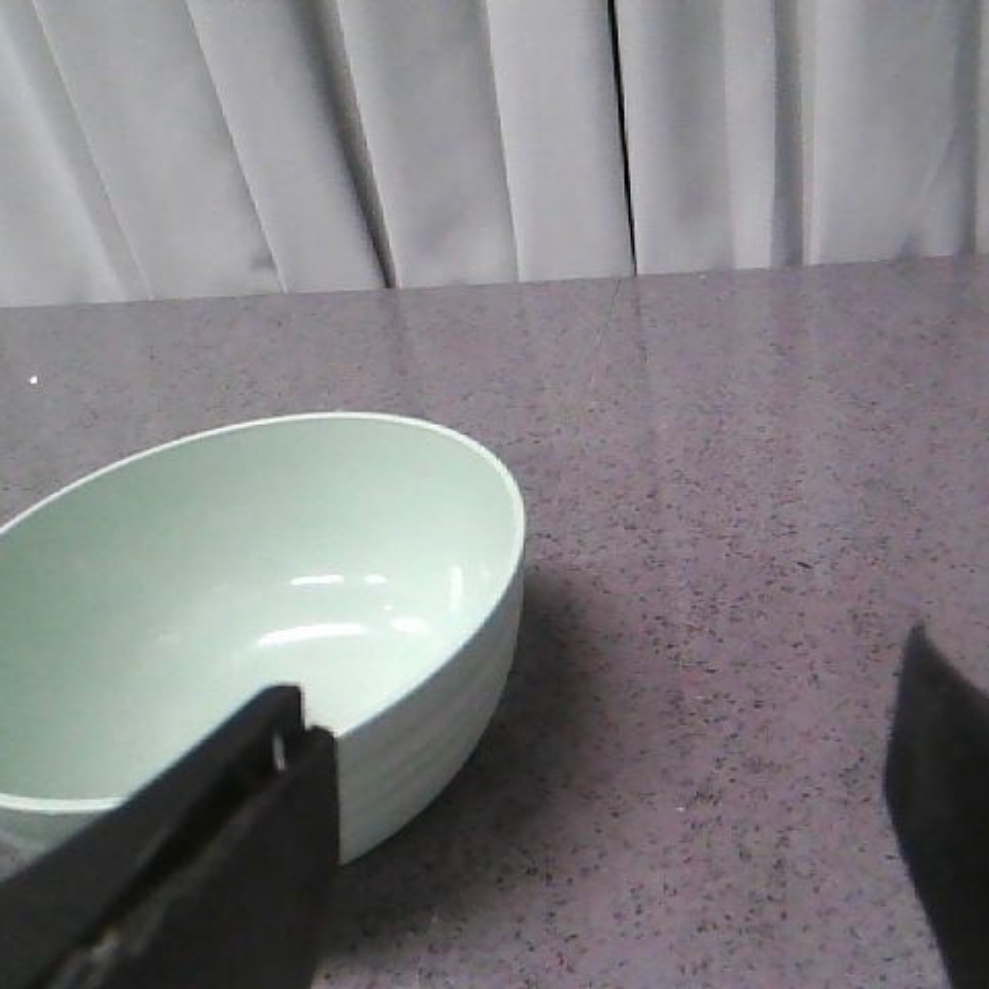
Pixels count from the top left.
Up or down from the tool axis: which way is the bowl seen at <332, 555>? Down.
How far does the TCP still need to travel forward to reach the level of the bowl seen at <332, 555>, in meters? ~0.291 m.
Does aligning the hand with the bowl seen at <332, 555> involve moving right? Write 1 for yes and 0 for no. 0
